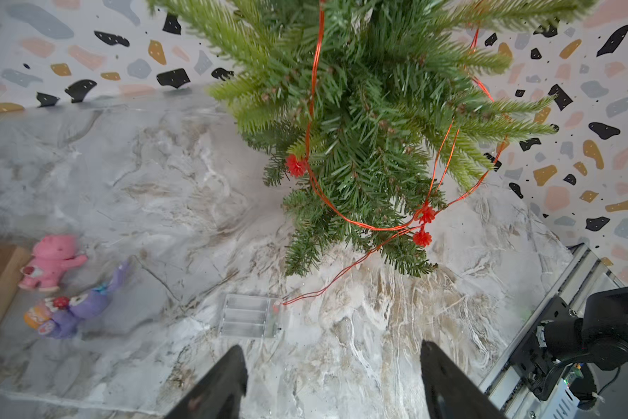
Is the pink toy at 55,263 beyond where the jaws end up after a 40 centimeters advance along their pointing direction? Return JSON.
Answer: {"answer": false}
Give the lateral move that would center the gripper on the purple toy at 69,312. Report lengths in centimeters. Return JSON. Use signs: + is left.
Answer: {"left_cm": 29.5}
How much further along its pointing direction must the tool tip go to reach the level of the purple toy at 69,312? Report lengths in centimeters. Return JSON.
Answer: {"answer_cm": 13.1}
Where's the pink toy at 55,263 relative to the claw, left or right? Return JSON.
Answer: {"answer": "left"}
